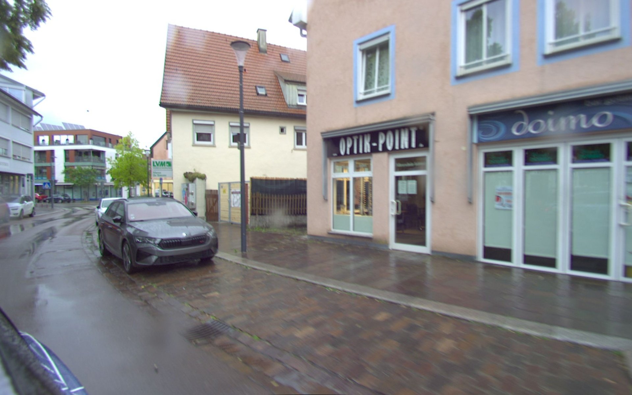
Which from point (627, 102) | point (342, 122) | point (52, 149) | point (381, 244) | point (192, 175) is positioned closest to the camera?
point (627, 102)

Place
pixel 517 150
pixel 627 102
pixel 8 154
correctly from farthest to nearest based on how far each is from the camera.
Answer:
pixel 8 154, pixel 517 150, pixel 627 102

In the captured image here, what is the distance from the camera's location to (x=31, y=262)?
7.23m

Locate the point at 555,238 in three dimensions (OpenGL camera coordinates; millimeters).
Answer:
(4266, -716, -5742)

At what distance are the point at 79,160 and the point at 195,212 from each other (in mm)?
65039

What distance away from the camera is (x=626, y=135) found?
16.6 feet

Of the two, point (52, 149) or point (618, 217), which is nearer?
point (618, 217)

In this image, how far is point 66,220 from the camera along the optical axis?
20298mm

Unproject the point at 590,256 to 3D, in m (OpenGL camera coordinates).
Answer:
(4.67, -0.98, -5.49)

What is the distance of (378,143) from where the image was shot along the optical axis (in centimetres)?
802

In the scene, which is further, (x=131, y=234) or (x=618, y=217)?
(x=131, y=234)

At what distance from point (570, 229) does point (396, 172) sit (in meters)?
3.45

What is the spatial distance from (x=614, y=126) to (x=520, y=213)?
1875mm

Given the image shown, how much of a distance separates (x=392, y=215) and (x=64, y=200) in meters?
62.7

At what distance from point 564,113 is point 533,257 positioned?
8.39ft

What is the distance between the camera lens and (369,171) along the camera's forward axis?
8.36 meters

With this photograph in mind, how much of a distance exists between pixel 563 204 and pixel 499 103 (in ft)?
6.66

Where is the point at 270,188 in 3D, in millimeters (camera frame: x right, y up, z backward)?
(-1645, 295, -13280)

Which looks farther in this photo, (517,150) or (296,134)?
(296,134)

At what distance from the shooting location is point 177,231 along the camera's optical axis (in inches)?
253

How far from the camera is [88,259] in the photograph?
7580 mm

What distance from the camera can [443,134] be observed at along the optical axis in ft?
22.6

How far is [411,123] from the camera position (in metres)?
7.37
